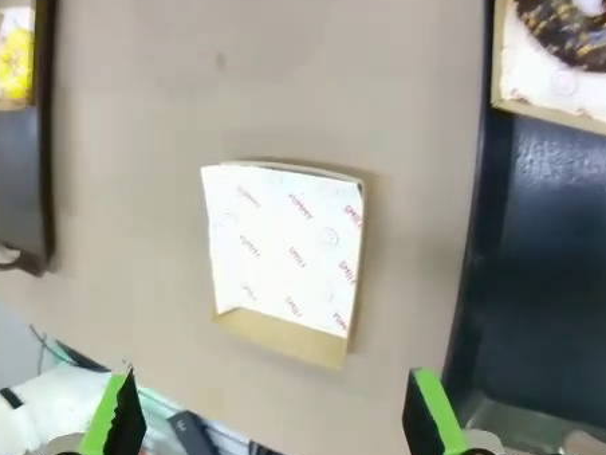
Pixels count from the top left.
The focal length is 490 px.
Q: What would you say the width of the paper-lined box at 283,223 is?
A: About 12.3 centimeters.
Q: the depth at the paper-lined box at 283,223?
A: Maybe 38.7 centimeters.
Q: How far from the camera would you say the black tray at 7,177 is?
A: Around 62.8 centimeters.
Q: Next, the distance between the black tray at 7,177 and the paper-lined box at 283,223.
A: Looks like 45.9 centimeters.
